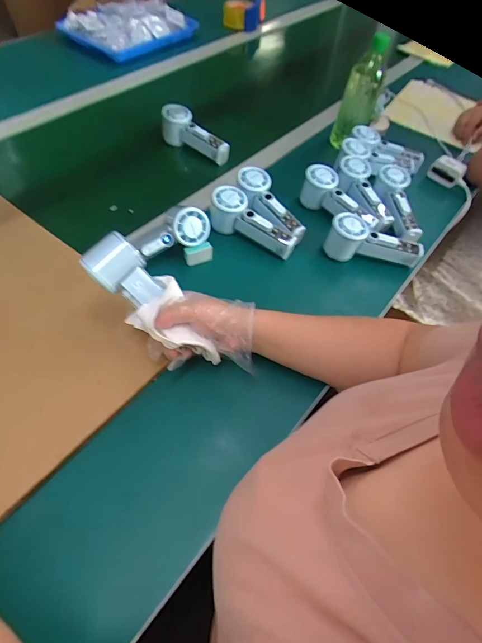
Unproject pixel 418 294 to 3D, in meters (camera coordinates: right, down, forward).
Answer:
(0.439, -0.066, 0.918)

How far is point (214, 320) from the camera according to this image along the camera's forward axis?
1.391 ft

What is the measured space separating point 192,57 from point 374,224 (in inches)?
30.31

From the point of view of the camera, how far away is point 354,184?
0.656 metres

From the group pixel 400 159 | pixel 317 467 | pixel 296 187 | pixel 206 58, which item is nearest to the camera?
pixel 317 467

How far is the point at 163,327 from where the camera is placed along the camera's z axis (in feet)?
1.401

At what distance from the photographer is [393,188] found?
668mm

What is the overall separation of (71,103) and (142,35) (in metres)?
0.338

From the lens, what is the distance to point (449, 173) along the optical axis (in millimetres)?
752

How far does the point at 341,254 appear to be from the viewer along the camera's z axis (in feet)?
1.979

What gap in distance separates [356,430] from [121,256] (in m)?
0.310

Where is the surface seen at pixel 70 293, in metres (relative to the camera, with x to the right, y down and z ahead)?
(-0.218, -0.036, 0.474)

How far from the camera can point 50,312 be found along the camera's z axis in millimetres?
487

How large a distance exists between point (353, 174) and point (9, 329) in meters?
0.599

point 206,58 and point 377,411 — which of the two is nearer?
point 377,411

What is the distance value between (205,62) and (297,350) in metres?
1.005

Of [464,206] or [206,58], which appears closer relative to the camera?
[464,206]

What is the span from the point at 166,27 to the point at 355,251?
0.948 metres

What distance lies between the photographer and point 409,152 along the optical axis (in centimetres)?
74.6

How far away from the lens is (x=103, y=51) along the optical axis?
975 millimetres

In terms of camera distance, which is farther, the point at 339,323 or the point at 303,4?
the point at 303,4

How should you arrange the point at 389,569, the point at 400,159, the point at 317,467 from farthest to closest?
the point at 400,159 > the point at 317,467 > the point at 389,569

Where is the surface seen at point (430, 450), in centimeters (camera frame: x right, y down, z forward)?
(12.4, 8.5, 24.4)
